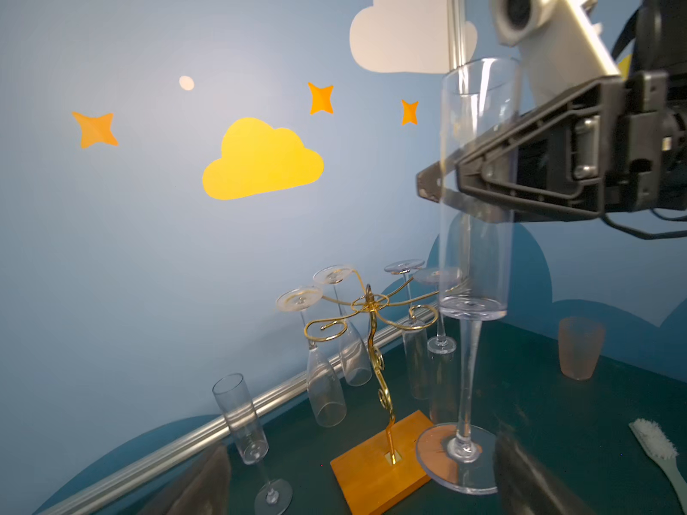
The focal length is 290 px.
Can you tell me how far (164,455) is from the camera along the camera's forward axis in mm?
555

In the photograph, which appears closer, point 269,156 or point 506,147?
point 506,147

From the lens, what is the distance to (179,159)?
520 mm

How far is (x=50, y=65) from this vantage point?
428mm

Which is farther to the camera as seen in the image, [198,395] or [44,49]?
[198,395]

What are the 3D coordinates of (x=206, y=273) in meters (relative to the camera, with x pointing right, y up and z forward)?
(-0.262, -0.031, 0.570)

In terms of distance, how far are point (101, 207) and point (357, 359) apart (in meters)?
0.47

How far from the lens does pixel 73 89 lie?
0.44 m

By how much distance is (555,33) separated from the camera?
0.584 ft

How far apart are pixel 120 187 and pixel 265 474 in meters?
0.51

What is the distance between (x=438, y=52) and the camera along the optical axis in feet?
2.49

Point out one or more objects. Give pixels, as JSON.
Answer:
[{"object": "gold wire wine glass rack", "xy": [368, 307]}, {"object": "tall clear wine glass", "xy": [472, 204]}]

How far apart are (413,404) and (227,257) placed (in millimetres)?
488

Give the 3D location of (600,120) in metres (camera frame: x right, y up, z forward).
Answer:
(0.123, 0.061, 0.137)

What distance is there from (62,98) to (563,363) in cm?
98.5

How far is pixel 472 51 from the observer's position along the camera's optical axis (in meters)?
0.75

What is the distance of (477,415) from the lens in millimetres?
550

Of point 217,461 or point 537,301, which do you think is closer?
point 217,461
